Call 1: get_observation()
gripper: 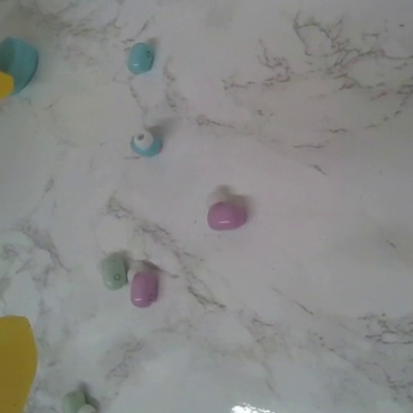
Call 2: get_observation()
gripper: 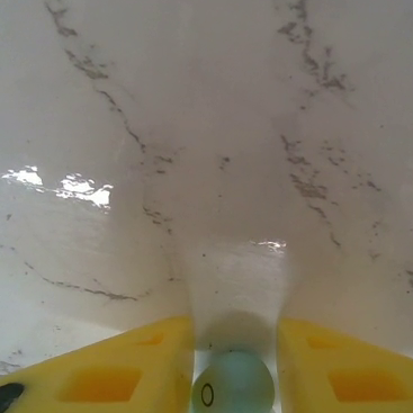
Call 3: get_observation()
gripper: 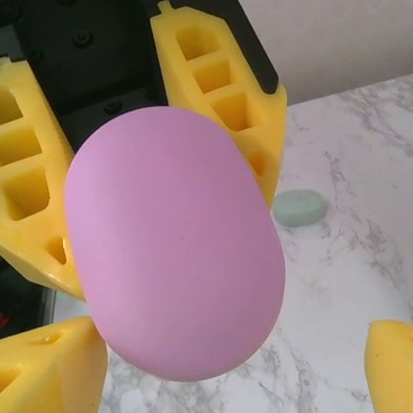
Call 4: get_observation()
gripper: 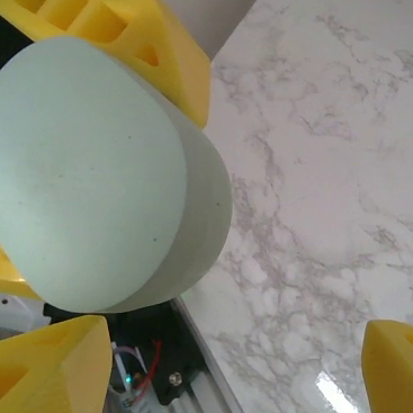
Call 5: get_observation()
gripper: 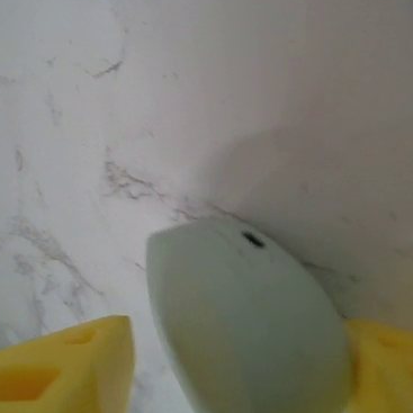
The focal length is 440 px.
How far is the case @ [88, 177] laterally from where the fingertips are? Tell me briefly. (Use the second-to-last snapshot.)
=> Maybe 2.5 centimeters left.
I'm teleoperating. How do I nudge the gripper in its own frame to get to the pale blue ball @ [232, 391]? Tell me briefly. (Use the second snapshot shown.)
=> Roughly 0.2 centimeters left, 0.2 centimeters down and 1.3 centimeters back.
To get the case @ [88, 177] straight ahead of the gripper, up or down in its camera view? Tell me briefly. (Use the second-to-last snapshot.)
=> Move the hand up.
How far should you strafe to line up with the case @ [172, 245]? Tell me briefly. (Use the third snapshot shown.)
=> Estimate: 1.3 centimeters left.
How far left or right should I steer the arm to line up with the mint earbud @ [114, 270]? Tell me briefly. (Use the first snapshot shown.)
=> Should be 8.2 centimeters left.
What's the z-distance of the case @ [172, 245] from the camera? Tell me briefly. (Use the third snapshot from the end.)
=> 8.3 centimeters or so.
